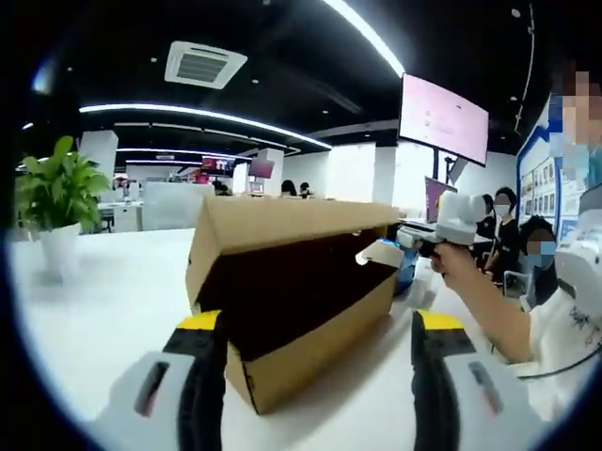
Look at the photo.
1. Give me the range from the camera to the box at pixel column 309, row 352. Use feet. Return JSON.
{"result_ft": 0.6}
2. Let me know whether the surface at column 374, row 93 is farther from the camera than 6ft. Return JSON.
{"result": true}
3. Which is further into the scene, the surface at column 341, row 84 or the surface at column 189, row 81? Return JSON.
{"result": "surface at column 341, row 84"}
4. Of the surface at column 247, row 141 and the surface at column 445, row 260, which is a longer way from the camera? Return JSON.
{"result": "surface at column 247, row 141"}
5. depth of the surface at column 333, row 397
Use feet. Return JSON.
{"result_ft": 0.5}
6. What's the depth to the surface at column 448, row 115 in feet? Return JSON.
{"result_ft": 2.4}
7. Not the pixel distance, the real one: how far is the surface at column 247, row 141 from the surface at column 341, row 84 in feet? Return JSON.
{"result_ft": 11.5}
